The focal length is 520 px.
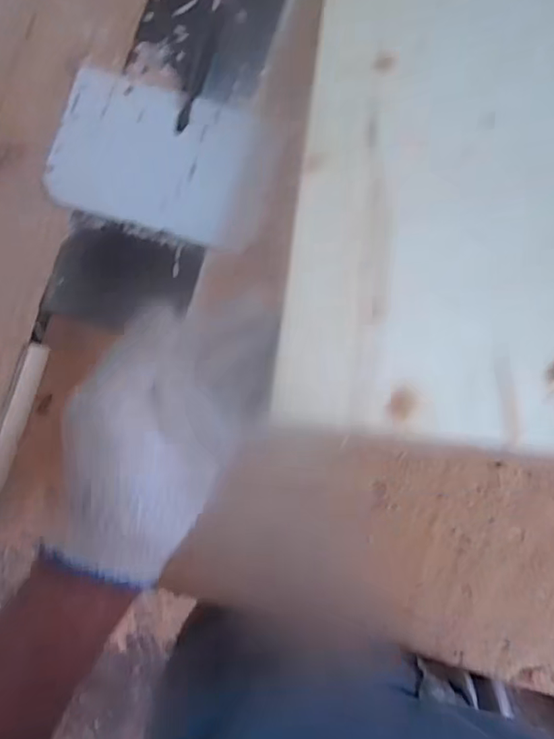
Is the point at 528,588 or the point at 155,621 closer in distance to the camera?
the point at 528,588

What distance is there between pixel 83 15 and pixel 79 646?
66.8 centimetres

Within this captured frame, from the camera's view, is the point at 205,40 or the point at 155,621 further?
the point at 155,621

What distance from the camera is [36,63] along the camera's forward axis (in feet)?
1.962

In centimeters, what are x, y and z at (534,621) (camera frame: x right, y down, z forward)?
(28.5, 27.9, 57.7)

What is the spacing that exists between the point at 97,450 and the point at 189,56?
0.542 m

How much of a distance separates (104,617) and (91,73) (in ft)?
1.921

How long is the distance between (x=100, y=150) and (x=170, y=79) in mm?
118

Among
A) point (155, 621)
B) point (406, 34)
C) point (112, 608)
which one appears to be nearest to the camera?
point (112, 608)

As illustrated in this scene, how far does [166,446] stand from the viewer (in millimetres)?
281

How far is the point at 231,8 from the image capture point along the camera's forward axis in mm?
620

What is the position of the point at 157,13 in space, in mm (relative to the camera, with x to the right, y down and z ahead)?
(-142, -423, 620)

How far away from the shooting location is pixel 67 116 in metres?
0.593

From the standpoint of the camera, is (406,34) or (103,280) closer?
(406,34)

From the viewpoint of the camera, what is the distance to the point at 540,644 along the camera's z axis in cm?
57.1

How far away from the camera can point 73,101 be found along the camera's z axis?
0.595m

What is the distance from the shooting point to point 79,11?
0.614 metres

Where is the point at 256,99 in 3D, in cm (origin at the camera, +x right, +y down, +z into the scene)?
(-2.4, -31.3, 60.4)

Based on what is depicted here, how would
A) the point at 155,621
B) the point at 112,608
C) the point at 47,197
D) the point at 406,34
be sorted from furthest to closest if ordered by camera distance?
the point at 155,621 → the point at 47,197 → the point at 406,34 → the point at 112,608

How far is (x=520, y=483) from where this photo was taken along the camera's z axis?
22.96 inches

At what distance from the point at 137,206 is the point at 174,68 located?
0.567ft

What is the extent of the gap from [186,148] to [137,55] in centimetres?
12.9

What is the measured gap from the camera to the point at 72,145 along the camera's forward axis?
589 mm
